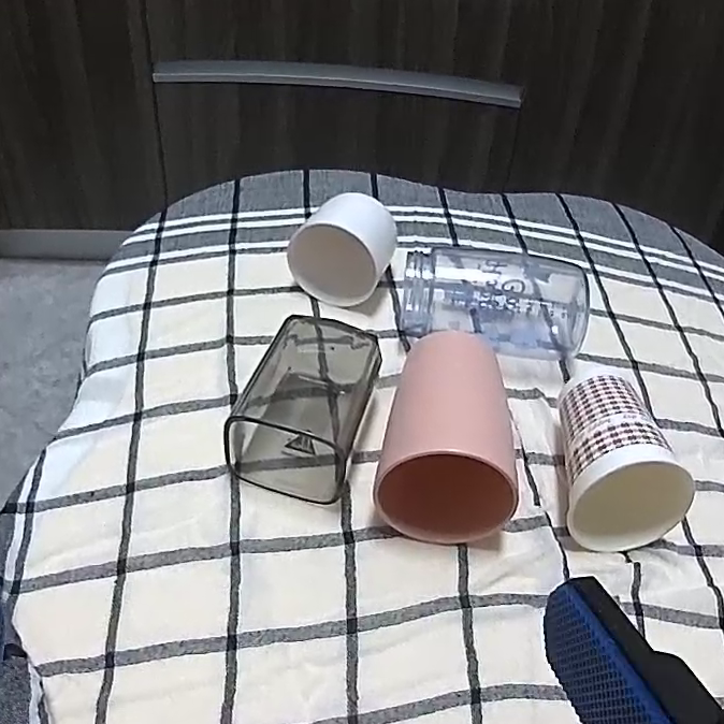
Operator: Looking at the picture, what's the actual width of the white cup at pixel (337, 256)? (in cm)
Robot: 8.4cm.
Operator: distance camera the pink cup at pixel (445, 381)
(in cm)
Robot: 34.3cm.
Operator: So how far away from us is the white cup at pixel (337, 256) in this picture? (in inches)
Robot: 17.7in.
